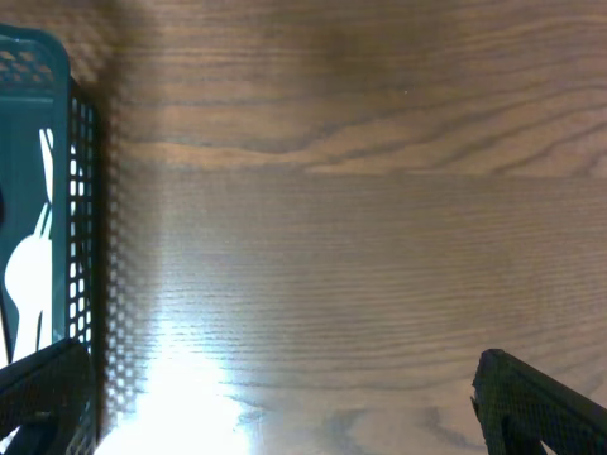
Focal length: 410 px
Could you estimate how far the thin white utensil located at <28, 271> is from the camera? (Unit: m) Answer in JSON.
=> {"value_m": 0.286}
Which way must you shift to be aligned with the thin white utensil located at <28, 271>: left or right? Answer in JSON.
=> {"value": "left"}
